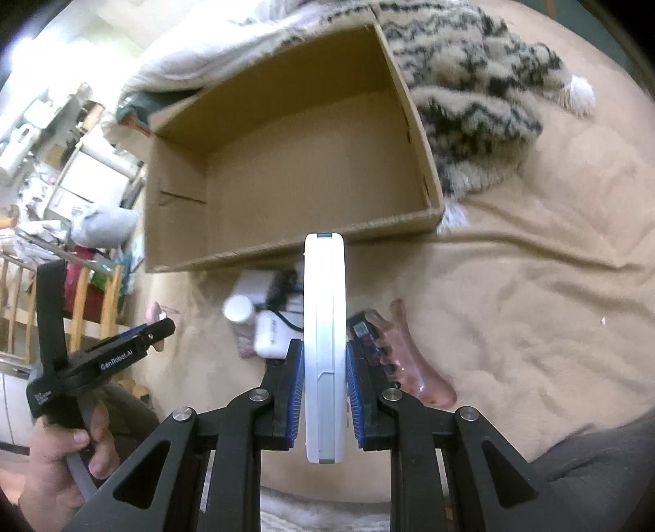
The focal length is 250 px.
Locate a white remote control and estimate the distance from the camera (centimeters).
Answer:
(324, 348), 11.1 centimeters

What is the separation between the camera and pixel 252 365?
0.246m

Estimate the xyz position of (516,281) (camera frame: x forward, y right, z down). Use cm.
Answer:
(16.9, 16.1, -0.2)

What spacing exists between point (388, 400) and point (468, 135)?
0.772 feet

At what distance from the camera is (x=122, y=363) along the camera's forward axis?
161 mm

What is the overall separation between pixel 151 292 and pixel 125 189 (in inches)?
104.42

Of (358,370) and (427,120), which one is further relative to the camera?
(427,120)

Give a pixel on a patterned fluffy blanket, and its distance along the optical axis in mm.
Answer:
(471, 102), 155 mm

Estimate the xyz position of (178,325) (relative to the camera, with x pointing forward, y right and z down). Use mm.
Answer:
(307, -206, 57)

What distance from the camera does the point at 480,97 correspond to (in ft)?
0.505

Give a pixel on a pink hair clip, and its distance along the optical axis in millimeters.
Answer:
[414, 360], 181 millimeters

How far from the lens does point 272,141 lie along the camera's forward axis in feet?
0.903

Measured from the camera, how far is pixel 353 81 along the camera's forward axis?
206mm

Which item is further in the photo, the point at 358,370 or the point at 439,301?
the point at 439,301

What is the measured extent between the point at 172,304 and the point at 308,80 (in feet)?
1.129

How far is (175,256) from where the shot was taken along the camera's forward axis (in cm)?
26.5

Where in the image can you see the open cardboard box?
(287, 250)

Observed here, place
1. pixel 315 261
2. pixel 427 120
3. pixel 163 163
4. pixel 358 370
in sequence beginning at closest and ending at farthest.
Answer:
pixel 358 370 → pixel 315 261 → pixel 427 120 → pixel 163 163

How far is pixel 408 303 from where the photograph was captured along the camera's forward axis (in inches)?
8.07

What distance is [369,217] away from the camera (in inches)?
9.24

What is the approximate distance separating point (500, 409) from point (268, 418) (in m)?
0.186
